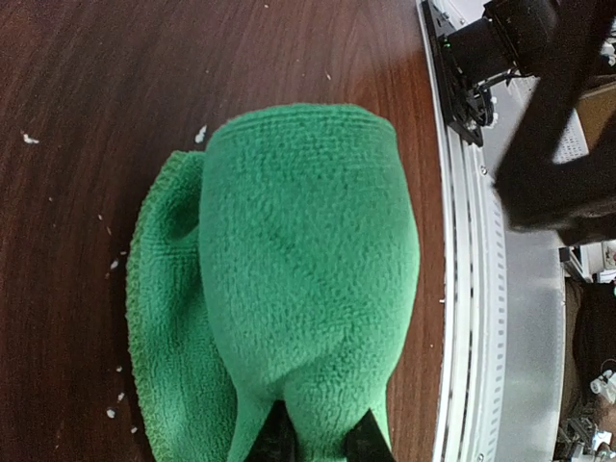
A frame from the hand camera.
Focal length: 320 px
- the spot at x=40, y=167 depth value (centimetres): 8.1
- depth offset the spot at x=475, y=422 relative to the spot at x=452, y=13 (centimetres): -15.1
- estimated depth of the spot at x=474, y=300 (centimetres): 24.7
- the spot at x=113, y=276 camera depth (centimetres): 9.4
